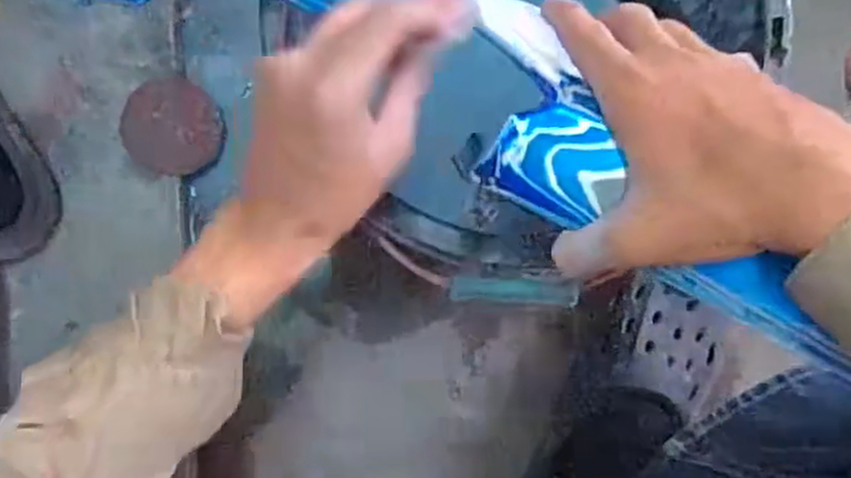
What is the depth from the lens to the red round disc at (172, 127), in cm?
72.7
